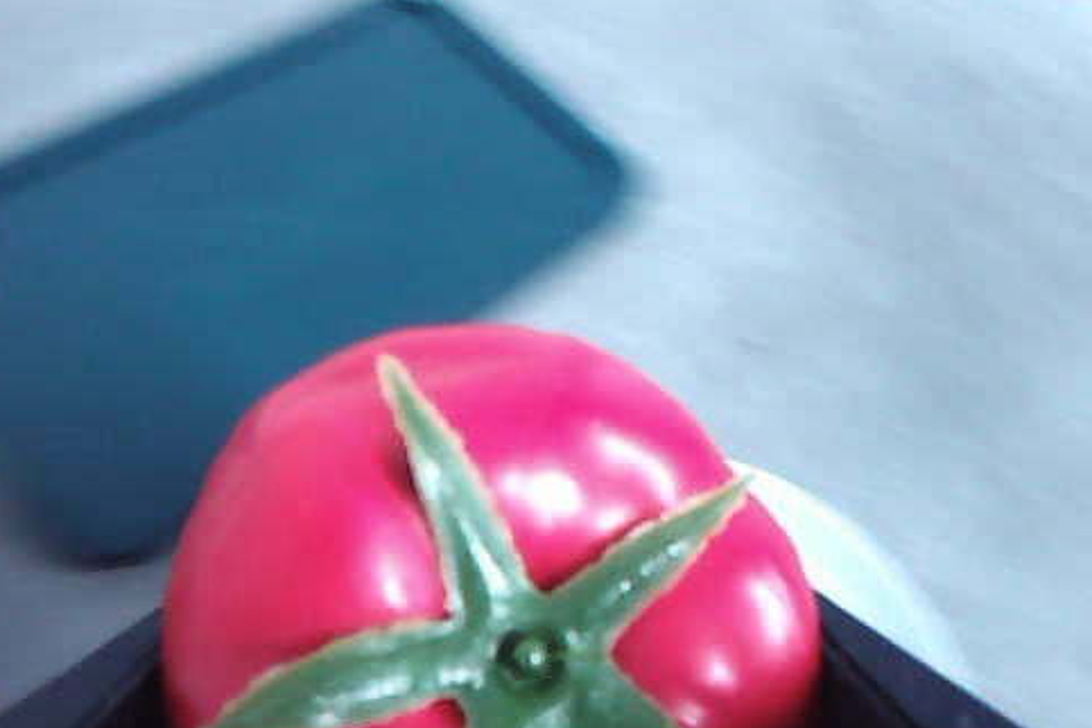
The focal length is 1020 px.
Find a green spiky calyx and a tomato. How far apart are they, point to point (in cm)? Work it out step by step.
Green spiky calyx: at (536, 683), depth ≈ 10.1 cm
Tomato: at (310, 548), depth ≈ 10.4 cm
Difference across the image ≈ 2.6 cm
Depth difference = 10.4 - 10.1 = 0.3 cm
Total distance = √(difference across the image² + depth difference²) = √(2.6² + 0.3²) = 2.6 cm
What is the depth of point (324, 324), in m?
0.371
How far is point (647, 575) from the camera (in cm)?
10.2
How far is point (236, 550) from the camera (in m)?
0.108
